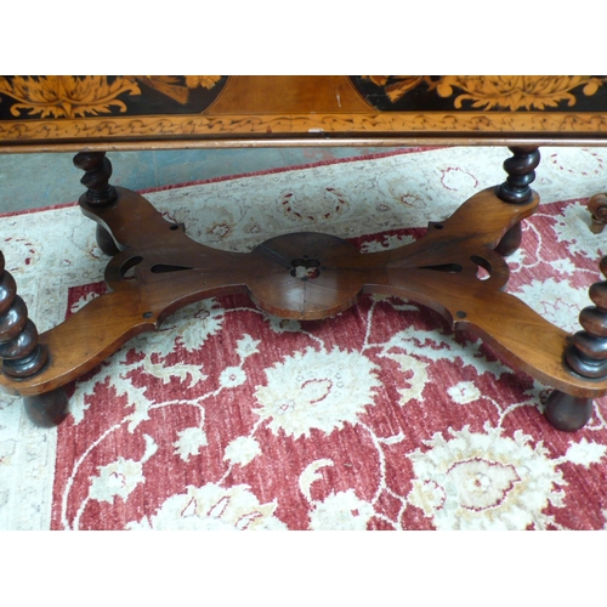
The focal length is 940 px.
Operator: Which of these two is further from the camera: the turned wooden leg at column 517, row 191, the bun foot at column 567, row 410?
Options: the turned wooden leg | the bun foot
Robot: the turned wooden leg
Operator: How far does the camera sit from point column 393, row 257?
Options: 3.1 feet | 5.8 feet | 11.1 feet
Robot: 5.8 feet
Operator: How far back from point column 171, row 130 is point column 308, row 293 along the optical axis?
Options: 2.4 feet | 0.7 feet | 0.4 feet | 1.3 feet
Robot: 1.3 feet
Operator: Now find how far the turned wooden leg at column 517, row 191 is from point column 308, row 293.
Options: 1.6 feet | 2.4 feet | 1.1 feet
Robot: 1.6 feet
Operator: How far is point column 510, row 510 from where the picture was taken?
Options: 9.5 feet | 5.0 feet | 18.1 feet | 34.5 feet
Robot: 5.0 feet
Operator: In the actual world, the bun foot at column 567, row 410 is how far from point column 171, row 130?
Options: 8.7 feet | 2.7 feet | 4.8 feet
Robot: 2.7 feet
